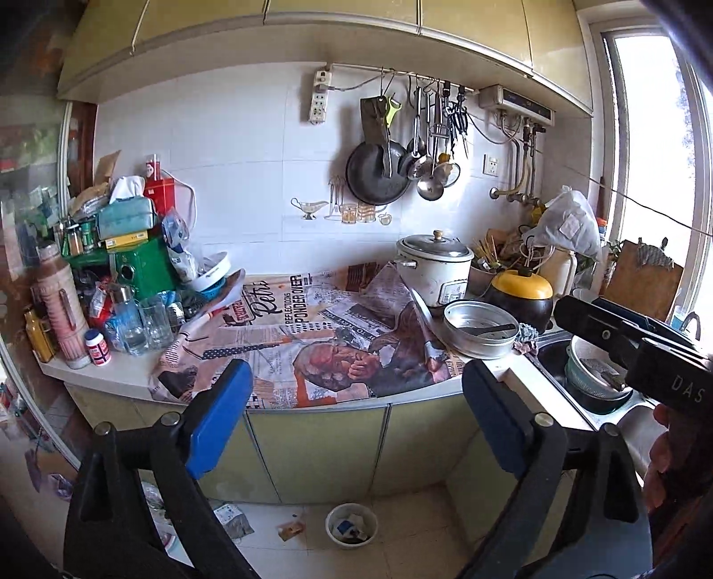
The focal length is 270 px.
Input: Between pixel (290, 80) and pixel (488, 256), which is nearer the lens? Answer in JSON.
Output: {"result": "pixel (290, 80)"}
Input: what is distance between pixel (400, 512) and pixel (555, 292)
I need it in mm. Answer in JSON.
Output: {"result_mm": 1020}
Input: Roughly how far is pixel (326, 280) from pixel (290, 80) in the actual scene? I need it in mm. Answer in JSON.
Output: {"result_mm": 747}
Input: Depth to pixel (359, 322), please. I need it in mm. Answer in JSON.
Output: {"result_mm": 790}
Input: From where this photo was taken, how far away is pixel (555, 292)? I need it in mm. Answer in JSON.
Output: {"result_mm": 796}
